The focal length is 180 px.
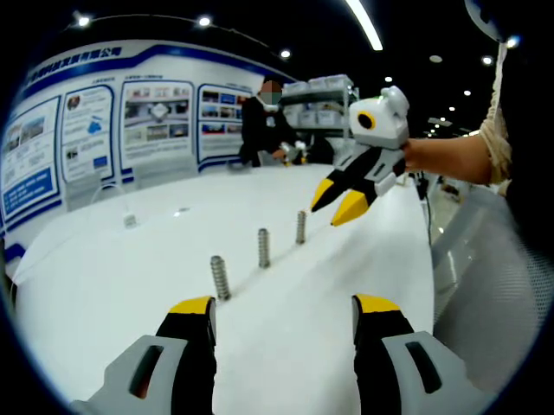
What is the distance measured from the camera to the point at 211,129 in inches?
83.94

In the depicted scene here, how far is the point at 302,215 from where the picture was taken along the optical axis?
11.95 inches

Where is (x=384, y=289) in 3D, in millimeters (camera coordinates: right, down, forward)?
(140, 103, 202)

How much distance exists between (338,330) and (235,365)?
10.6cm

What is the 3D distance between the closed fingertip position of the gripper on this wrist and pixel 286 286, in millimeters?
111

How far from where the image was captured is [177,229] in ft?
1.193

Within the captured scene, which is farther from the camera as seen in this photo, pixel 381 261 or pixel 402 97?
pixel 381 261

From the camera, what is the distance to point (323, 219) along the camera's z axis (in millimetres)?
432

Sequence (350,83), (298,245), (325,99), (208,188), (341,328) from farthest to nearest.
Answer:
(325,99) > (350,83) > (208,188) > (298,245) > (341,328)

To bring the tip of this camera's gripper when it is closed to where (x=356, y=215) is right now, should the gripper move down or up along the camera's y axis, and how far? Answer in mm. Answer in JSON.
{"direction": "up", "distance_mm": 55}

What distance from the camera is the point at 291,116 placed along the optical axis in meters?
2.661

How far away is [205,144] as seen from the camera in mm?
2144

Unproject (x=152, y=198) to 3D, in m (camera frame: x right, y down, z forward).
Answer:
(-0.515, -0.057, 0.611)

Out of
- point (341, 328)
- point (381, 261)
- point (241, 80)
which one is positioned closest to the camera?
point (341, 328)

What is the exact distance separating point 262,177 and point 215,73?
2.069 meters

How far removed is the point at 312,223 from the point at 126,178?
82.65 inches

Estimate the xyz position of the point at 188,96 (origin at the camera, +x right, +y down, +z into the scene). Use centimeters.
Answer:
(-113.4, -143.3, 172.0)

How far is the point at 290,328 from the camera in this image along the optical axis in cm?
15.9

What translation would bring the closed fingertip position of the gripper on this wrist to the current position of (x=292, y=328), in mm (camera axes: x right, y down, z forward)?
(9, 60, 43)

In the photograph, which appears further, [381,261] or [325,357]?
[381,261]

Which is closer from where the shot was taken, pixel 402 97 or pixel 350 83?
pixel 402 97

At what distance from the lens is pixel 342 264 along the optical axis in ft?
0.864

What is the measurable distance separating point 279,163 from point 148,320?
1.486 meters

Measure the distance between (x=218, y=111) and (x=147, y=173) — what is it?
1.719 metres

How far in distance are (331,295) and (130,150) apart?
222.5 centimetres

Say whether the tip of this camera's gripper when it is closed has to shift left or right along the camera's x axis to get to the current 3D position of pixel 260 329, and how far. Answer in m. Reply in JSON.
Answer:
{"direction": "left", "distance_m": 0.023}

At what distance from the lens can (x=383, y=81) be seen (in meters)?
2.917
